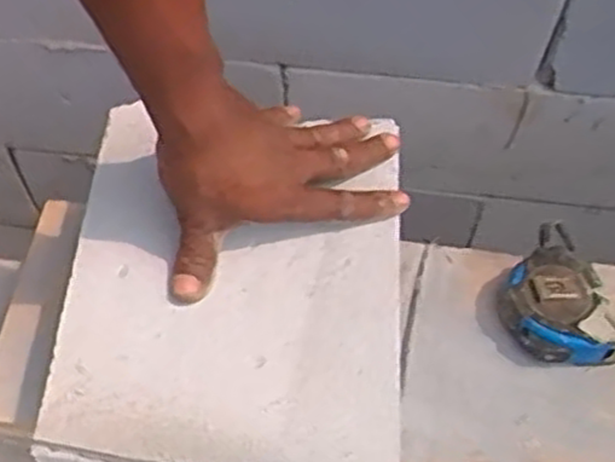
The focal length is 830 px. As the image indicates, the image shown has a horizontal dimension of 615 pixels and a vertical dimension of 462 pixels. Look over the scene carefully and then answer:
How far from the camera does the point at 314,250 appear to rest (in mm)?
515

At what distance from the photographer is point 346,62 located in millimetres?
848

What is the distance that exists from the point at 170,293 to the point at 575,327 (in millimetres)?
270

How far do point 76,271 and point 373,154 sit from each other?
0.203 metres

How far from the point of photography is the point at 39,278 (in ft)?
2.034

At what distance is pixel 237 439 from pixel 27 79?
636mm

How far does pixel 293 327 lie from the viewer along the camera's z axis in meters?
0.487

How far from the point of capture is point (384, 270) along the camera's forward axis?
20.08 inches

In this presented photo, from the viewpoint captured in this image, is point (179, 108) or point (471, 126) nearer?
point (179, 108)

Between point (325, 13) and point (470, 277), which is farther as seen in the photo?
point (325, 13)

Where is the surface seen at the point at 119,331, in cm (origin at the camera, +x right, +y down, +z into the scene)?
(-11.1, 5.9, 48.3)

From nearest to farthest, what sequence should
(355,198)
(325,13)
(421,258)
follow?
(355,198)
(421,258)
(325,13)

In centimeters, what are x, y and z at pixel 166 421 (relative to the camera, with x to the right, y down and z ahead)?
(-7.8, 10.4, 45.2)

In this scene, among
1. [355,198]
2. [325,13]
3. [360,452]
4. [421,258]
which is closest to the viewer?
[360,452]

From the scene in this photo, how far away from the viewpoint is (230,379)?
47.0cm

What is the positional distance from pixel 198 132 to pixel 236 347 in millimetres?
133

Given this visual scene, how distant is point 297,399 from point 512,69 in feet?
1.582

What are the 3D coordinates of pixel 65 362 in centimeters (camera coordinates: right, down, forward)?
(-13.9, 7.6, 47.2)

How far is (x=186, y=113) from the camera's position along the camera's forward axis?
406 millimetres

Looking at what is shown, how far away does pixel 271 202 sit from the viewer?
18.70 inches

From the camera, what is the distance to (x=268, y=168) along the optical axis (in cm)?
46.6

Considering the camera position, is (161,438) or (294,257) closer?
(161,438)

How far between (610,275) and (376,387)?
24.6 centimetres
